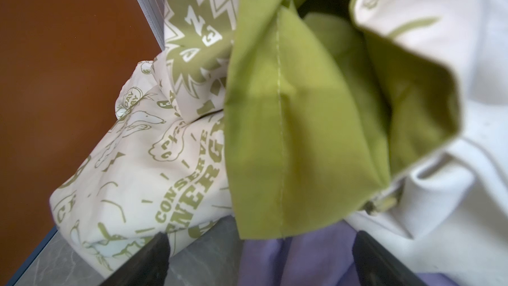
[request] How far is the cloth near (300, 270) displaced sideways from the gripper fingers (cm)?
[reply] 2.4cm right
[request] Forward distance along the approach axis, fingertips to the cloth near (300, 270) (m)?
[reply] 0.008m
